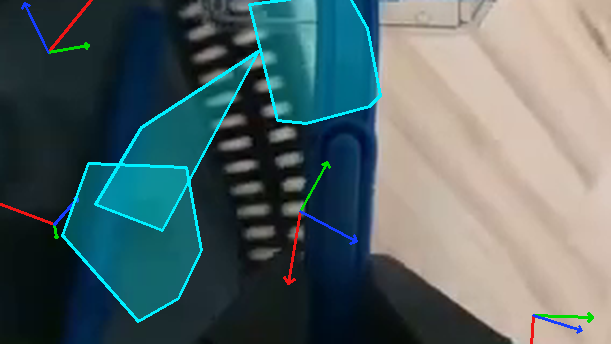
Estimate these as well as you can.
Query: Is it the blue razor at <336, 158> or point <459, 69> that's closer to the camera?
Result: the blue razor at <336, 158>
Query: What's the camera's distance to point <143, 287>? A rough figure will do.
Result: 20 centimetres
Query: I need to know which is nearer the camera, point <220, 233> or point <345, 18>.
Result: point <345, 18>
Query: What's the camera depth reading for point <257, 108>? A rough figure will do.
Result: 20 centimetres
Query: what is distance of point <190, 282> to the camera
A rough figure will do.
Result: 21 centimetres
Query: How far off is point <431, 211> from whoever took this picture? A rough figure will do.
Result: 26 centimetres
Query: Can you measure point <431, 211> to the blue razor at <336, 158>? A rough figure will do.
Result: 17 centimetres
